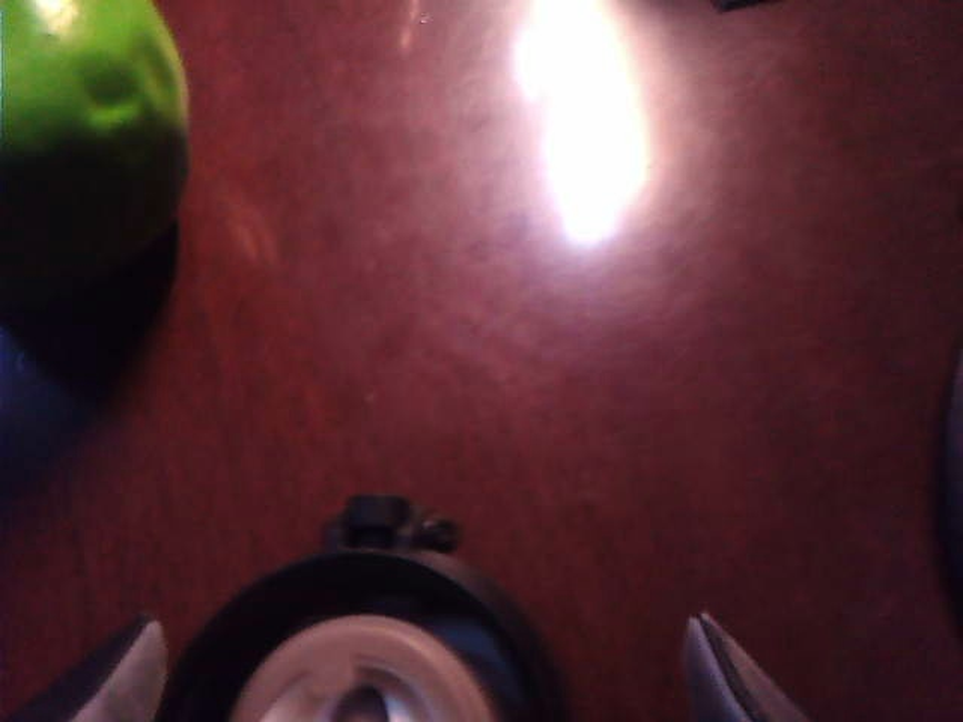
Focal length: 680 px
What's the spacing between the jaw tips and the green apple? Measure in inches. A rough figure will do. 4 inches
